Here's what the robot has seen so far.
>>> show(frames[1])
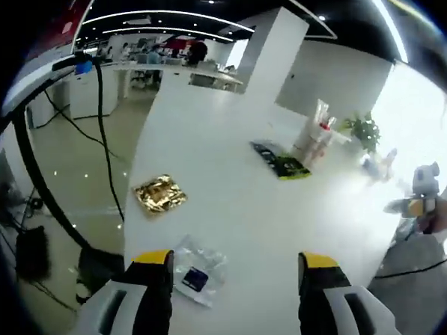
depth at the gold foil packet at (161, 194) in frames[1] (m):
0.21
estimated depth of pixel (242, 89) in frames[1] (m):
2.58
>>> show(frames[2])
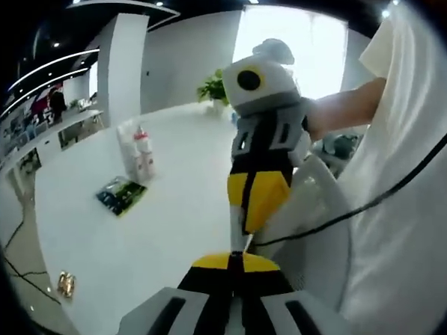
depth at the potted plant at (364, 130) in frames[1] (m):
0.81
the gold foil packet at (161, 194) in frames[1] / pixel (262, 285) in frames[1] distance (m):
0.18
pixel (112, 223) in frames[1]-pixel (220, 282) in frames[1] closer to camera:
pixel (220, 282) in frames[1]
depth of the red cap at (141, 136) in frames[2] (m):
0.41
